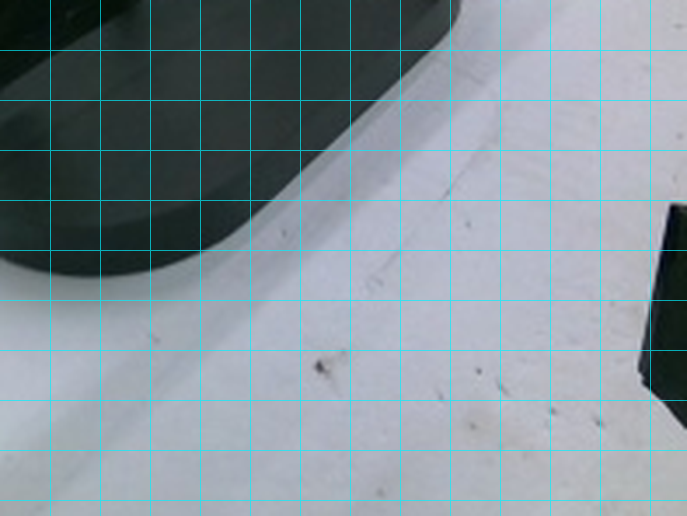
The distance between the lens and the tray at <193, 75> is three hundred thirty-six millimetres.
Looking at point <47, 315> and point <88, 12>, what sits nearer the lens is point <47, 315>.
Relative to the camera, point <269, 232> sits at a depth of two hundred ninety millimetres.
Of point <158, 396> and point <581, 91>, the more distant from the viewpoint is point <581, 91>.
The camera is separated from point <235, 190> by two hundred seventy millimetres.
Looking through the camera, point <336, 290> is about two hundred seventy-seven millimetres away.
